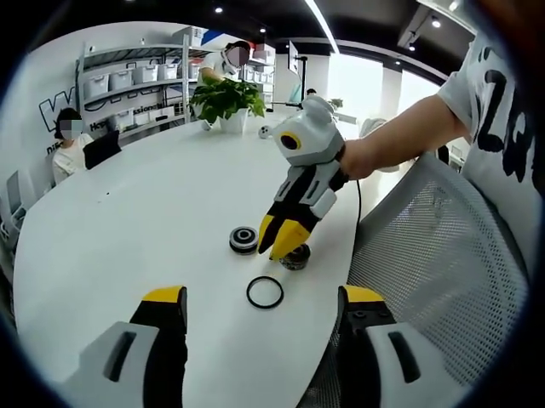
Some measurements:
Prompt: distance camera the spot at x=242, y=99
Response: The depth is 701 millimeters.

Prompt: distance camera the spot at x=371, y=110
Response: The depth is 3943 millimeters.

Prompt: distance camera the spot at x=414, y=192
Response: The depth is 215 millimeters.

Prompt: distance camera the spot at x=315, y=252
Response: The depth is 259 millimeters.

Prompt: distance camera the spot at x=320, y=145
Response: The depth is 188 millimeters.

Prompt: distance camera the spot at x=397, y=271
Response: The depth is 186 millimeters.

